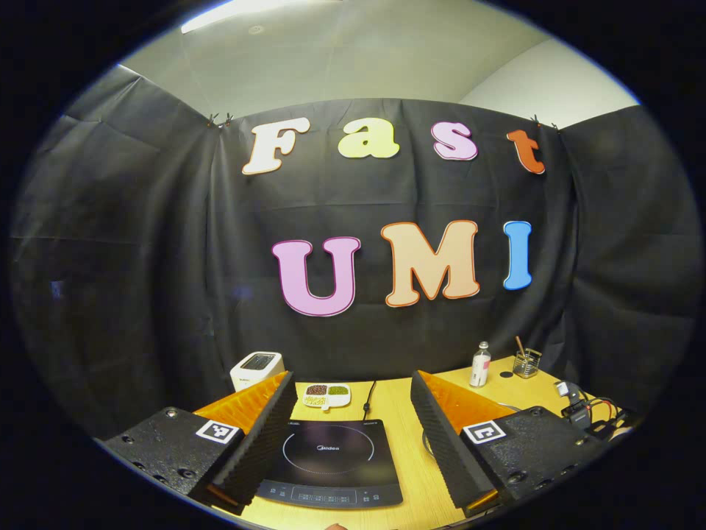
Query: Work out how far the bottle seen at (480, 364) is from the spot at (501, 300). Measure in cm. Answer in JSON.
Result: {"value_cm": 28.7}
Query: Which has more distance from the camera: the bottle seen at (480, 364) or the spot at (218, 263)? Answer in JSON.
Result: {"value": "spot at (218, 263)"}
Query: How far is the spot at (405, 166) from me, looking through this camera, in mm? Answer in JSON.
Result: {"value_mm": 752}
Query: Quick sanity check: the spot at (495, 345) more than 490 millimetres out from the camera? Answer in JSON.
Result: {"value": true}
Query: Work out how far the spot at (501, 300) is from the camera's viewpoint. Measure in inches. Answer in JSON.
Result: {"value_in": 28.8}
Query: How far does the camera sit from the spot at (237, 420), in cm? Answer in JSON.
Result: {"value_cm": 7.4}
